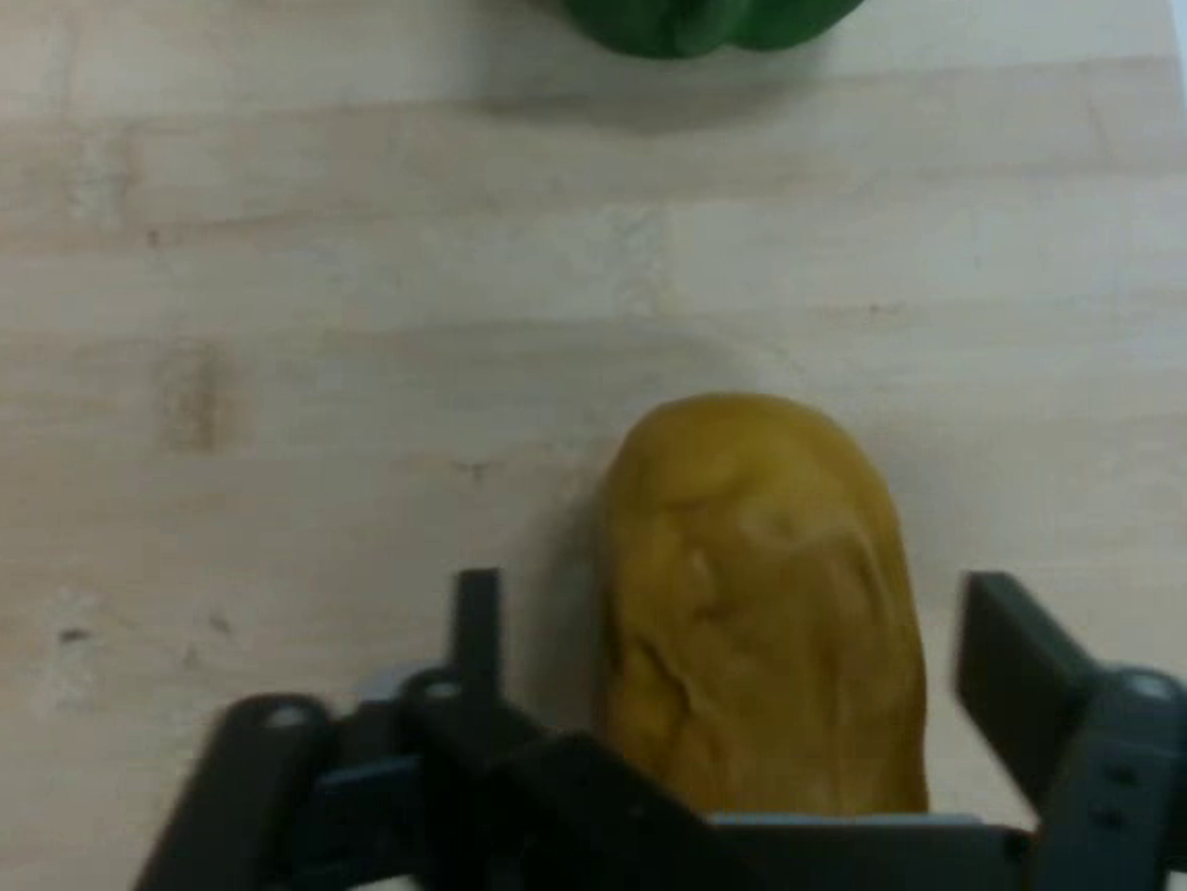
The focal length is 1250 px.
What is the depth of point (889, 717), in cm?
17.9
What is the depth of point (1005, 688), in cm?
15.6
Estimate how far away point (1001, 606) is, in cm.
15.8
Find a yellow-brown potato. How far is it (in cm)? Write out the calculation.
Pixel: (765, 688)
Endpoints: (610, 605), (912, 605)
Span in the image = 912 - 610 = 302 px
Actual span: about 4.4 cm
Distance = focal length * actual span / span in the image = 1250 * 4.4 / 302 = 18.2 cm
